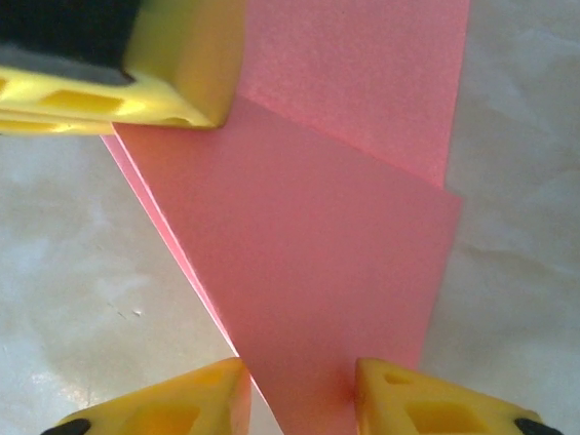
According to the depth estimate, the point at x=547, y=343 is 9.9 centimetres from the camera.
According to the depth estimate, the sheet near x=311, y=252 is 9.7 centimetres from the camera.
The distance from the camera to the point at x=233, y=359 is 8.7 centimetres.
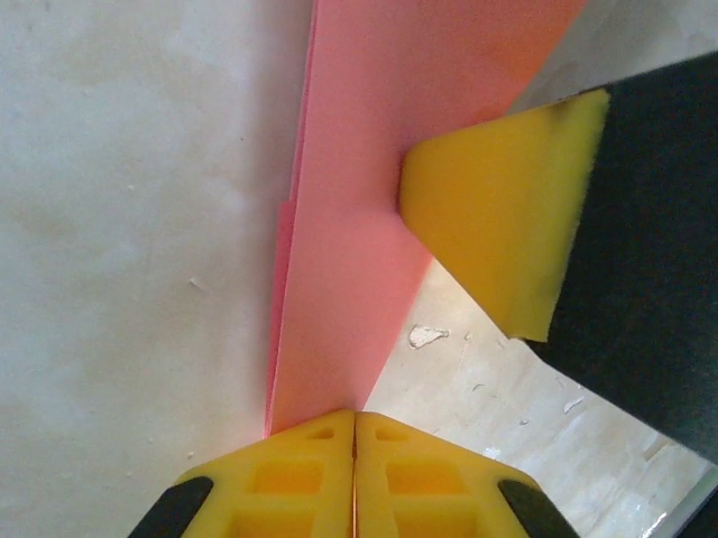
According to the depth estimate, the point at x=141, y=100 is 6.0 centimetres from the camera.
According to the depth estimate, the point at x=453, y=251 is 7.1 centimetres from the camera.
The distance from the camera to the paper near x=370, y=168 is 8.2 centimetres.
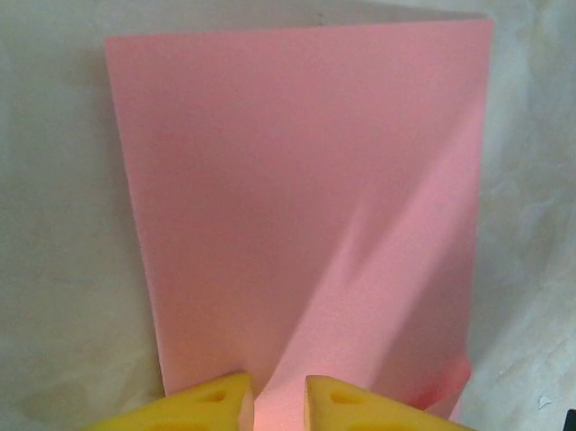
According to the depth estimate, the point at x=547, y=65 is 13.5 centimetres from the camera.
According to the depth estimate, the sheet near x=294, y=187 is 8.8 centimetres from the camera.
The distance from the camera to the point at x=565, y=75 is 14.3 centimetres.
